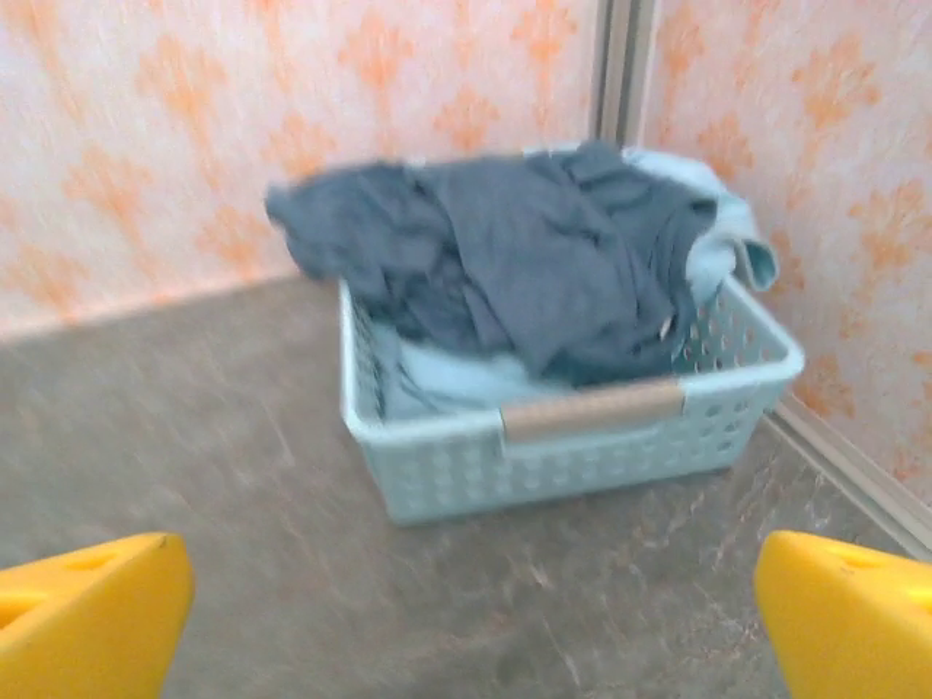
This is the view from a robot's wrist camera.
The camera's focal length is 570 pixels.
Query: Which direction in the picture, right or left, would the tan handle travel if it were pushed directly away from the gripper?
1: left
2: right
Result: 2
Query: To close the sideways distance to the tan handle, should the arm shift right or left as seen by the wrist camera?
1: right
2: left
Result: 1
